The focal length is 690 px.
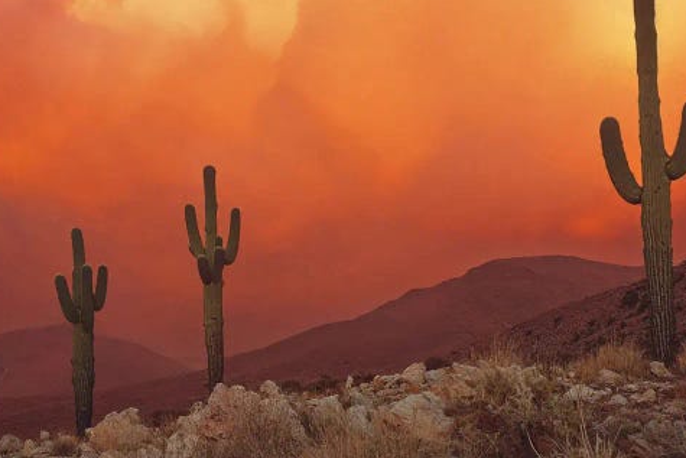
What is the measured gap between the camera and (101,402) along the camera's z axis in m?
49.0

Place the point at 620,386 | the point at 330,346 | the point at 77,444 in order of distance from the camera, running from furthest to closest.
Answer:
the point at 330,346 > the point at 77,444 > the point at 620,386

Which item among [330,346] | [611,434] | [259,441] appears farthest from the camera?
[330,346]

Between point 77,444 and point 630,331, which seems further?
point 630,331

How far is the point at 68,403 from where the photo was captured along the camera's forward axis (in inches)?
1836

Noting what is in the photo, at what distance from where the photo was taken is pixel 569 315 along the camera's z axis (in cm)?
4261

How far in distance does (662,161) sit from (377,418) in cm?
1154

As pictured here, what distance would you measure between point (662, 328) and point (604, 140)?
4.93 m

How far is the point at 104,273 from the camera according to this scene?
83.2 ft

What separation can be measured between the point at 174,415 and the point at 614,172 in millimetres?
14439

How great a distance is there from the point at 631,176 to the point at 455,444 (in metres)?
11.7

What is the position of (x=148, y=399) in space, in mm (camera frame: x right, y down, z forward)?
(-13488, 11873, 48891)

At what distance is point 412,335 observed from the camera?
243ft

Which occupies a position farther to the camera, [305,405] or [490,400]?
[305,405]

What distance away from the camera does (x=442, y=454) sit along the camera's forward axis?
6523mm

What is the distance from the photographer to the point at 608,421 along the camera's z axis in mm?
7111

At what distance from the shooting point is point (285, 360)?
75247 millimetres

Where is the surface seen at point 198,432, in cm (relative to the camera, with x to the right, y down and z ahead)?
(-190, 270, 926)

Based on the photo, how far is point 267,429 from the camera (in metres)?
8.44

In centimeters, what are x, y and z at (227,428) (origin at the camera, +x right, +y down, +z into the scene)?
(-145, 252, 882)

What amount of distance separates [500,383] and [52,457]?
974 centimetres

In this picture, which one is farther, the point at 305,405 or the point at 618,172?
the point at 618,172

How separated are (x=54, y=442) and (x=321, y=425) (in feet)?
32.0
